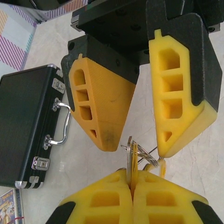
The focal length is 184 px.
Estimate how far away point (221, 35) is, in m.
0.376
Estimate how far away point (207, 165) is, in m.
0.302
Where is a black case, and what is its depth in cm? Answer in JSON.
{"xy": [17, 126], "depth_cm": 42.6}
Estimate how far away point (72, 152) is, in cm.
41.9
